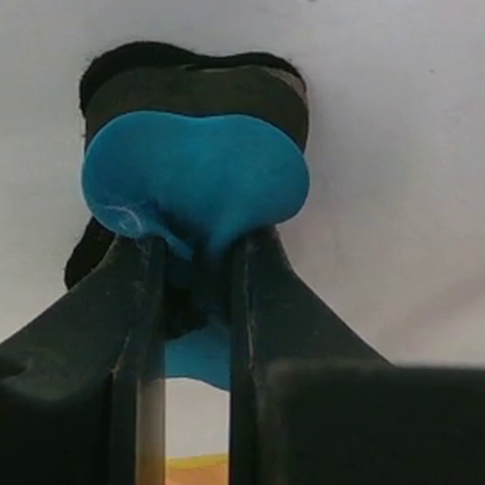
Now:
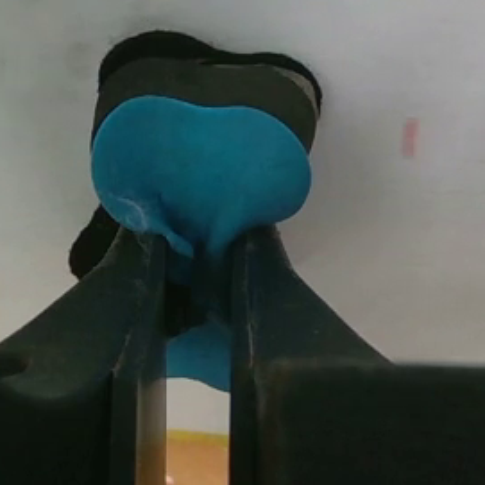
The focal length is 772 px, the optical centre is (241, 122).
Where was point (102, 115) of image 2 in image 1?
moved
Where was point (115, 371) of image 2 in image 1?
on the gripper
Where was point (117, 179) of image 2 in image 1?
moved
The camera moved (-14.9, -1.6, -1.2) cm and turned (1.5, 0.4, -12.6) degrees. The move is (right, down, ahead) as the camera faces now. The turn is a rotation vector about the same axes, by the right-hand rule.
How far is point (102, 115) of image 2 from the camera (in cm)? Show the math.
Same point in image 1: it moved, so can't triangulate
Depth ≈ 12.1 cm
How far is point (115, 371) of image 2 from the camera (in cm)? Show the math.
Same point in image 1: it moves with the camera, so can't triangulate
Depth ≈ 7.5 cm
